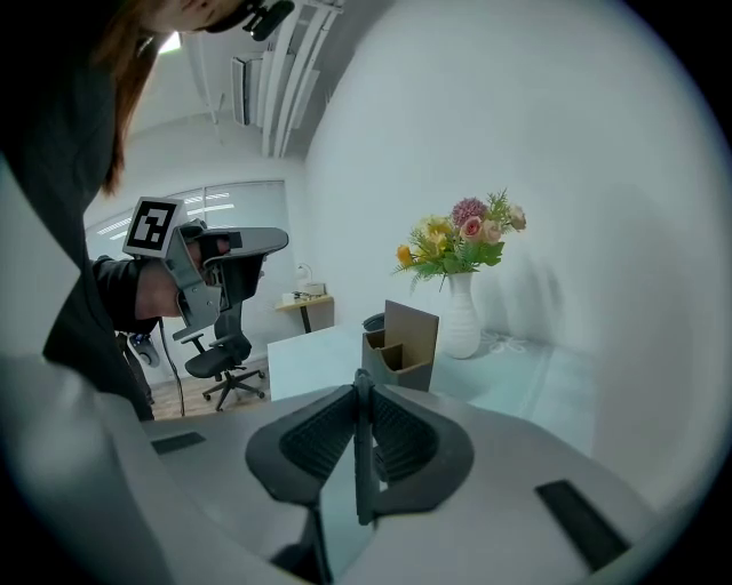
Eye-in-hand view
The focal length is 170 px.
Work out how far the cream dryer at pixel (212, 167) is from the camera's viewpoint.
Can't see any cream dryer

